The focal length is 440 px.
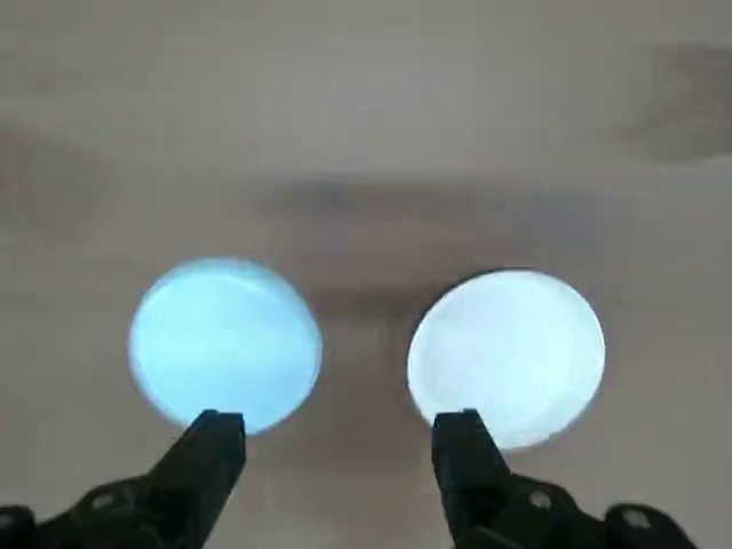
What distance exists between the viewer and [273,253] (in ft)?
1.34

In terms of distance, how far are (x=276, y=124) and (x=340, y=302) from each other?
0.555ft

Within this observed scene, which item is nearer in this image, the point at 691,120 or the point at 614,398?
the point at 691,120

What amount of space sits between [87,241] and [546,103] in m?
0.43

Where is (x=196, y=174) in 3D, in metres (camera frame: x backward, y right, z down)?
(-0.388, -0.153, -0.092)

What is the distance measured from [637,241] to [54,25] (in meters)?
0.53

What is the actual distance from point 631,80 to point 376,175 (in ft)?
0.74

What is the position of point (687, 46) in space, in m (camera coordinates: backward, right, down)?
(-0.359, 0.260, -0.191)

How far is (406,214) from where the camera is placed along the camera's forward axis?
398mm

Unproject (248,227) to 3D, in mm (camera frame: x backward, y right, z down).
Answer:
(-401, -110, -47)

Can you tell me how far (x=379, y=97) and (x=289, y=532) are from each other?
47.0cm

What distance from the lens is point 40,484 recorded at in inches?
18.95

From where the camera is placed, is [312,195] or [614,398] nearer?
[312,195]

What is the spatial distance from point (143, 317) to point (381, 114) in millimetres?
272

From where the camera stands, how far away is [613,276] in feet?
1.36

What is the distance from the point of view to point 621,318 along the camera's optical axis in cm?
42.7

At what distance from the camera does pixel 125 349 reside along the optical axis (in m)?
0.44

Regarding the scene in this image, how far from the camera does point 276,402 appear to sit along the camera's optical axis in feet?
1.36

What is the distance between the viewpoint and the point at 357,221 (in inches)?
15.74

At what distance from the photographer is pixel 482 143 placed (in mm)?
381
